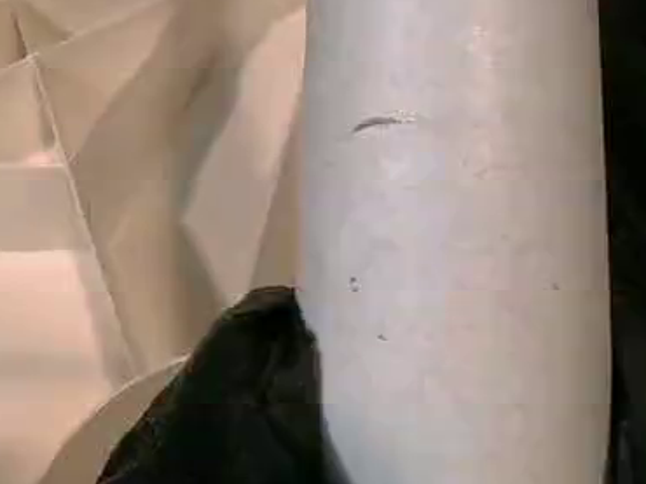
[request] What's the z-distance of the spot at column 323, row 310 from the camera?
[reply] Approx. 8.4 cm.
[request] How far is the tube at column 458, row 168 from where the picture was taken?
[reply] Approx. 7.8 cm.
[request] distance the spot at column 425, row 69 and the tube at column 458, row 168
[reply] Approx. 1.3 cm.
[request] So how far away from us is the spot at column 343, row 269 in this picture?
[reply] Approx. 8.3 cm.
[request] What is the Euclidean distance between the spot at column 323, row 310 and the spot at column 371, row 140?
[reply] Approx. 2.1 cm.
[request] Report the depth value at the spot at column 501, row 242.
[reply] Approx. 7.6 cm.
